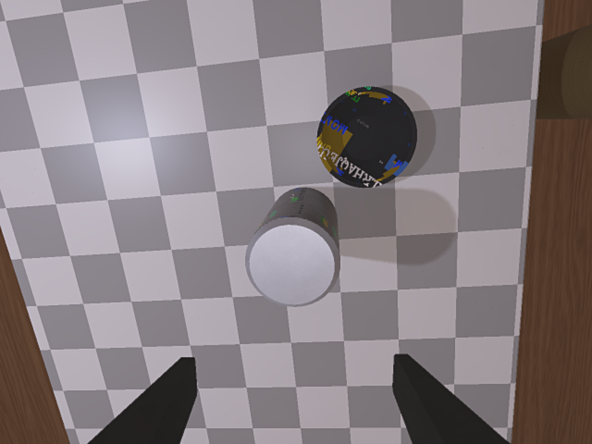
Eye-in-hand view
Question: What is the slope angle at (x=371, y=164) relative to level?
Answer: about 39°

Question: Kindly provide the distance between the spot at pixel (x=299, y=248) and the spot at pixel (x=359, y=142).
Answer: about 14 centimetres

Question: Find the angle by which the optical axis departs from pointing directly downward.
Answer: about 16°

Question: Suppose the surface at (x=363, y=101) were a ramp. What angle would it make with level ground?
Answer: about 44°

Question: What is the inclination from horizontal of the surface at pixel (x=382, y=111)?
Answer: about 40°

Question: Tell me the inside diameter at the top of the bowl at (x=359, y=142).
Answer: about 8 centimetres

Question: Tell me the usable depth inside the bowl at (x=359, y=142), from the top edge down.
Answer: about 2 centimetres

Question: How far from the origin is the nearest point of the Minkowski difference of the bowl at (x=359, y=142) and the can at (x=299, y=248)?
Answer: about 2 centimetres

